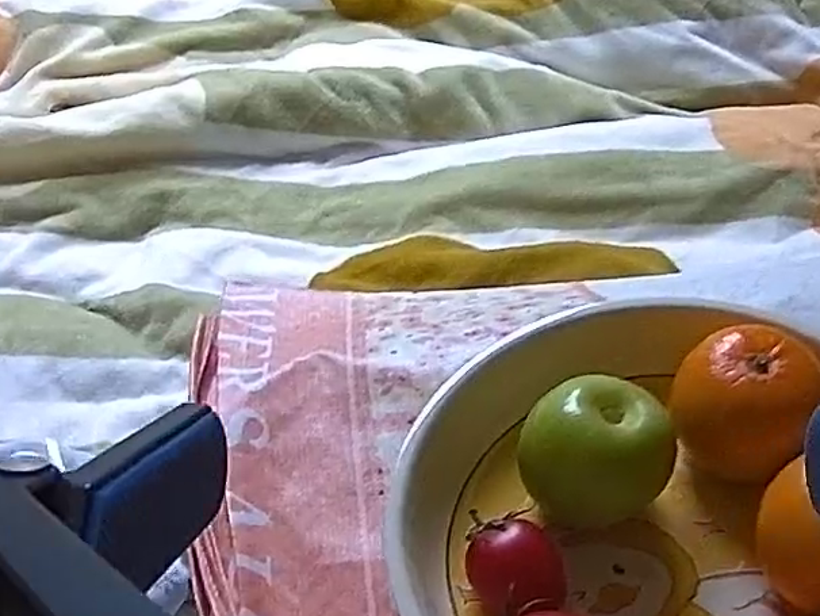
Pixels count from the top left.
Prompt: With respect to the picture, does the red tomato at 512,563 head down or up to reach the small orange fruit at 744,393?
Response: Up

Prompt: Taking the green apple at 594,454 as the reference point, is the small orange fruit at 744,393 to the right or to the left in the picture?
Response: Right

Prompt: Does the green apple at 594,454 span less than 2 centimetres in width?
Response: No

Prompt: In the wrist camera image, does the red tomato at 512,563 need to be moved right or left to be at the small orange fruit at 744,393?
Response: Right

Prompt: Moving the green apple at 594,454 toward the red tomato at 512,563: up or down, as seen in the picture?
Response: Down

